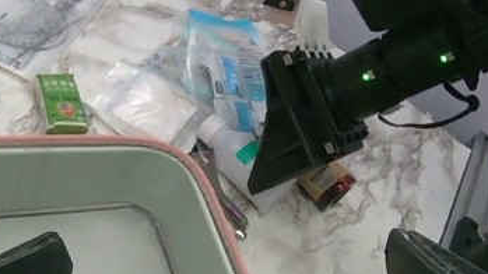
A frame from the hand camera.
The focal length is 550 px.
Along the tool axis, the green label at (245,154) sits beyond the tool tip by 26.7 cm.
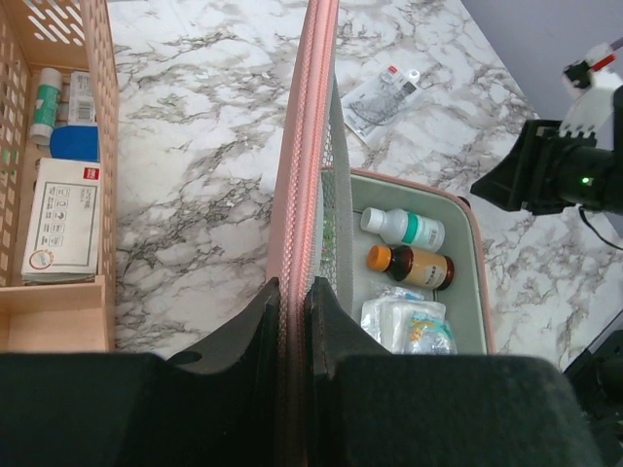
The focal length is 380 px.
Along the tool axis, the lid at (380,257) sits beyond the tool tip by 18.3 cm.
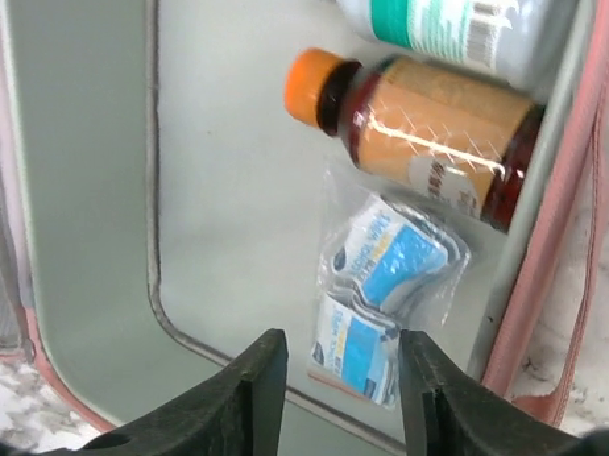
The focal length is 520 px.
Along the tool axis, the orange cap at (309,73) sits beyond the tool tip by 9.8 cm.
